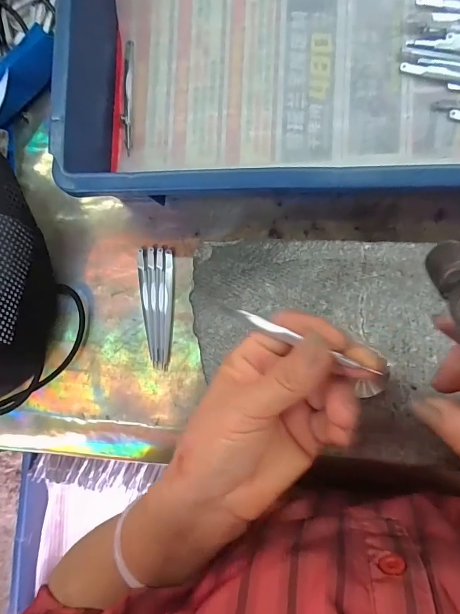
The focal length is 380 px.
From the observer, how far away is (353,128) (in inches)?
12.43

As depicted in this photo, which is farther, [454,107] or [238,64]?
[238,64]

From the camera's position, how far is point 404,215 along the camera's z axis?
0.312 meters

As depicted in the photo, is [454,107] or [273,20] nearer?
[454,107]

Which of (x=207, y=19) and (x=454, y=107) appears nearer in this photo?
(x=454, y=107)

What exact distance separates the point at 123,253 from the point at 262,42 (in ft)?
0.737

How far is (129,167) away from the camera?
343 mm

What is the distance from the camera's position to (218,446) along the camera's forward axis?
18.8 centimetres

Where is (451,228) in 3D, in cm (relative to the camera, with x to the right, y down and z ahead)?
(17.9, -6.3, 30.4)

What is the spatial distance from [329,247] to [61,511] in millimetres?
671

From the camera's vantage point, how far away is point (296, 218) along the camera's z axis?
327 mm

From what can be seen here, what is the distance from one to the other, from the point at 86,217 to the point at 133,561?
0.947 ft

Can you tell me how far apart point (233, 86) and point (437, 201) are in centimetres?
20.2

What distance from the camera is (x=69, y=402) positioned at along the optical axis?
1.182 ft

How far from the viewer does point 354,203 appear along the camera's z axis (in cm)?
32.0

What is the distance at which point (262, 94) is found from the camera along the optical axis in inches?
13.04

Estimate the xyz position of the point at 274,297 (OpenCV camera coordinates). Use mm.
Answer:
(32, -7, 272)

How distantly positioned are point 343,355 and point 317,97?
9.79 inches

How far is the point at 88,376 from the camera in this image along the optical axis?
1.162 ft

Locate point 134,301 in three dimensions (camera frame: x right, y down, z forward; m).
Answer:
(-0.089, -0.005, 0.350)

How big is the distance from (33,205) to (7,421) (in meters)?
0.218
